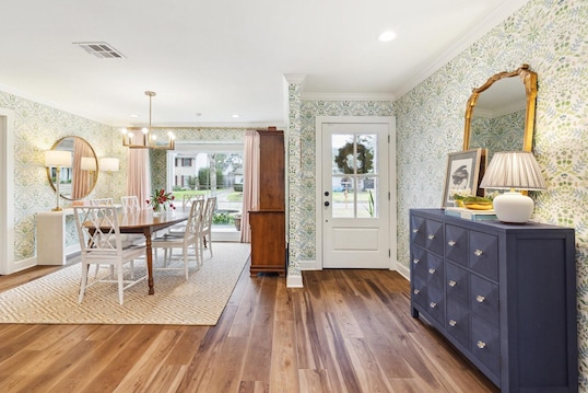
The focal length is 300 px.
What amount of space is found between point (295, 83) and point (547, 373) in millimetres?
3196

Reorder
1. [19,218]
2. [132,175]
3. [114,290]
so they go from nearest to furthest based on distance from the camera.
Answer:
[114,290] < [19,218] < [132,175]

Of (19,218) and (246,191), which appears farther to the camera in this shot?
(246,191)

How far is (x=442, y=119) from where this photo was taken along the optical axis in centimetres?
304

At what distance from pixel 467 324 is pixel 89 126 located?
6.20 metres

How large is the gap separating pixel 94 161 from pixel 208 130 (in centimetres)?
213

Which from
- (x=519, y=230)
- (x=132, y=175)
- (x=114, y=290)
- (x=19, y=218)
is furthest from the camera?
(x=132, y=175)

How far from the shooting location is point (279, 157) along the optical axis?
3923 mm

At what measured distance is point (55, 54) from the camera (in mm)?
2795

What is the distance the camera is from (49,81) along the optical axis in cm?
356

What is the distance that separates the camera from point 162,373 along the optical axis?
6.09 ft

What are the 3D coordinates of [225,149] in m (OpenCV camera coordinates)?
(-1.47, -1.01, 6.36)

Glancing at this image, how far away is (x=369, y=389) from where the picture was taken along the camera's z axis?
5.81ft

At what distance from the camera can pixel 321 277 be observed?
151 inches

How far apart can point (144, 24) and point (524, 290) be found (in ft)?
10.1

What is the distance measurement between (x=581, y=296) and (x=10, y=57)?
16.0 ft

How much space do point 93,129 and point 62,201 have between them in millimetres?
1482

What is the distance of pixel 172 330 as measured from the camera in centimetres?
241

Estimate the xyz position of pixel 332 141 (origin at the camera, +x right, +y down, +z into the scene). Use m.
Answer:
(0.52, -0.74, 4.08)

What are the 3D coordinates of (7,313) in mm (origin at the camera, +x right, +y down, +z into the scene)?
(-2605, 1060, 2615)

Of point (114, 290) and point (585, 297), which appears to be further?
point (114, 290)

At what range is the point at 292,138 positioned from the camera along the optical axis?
137 inches
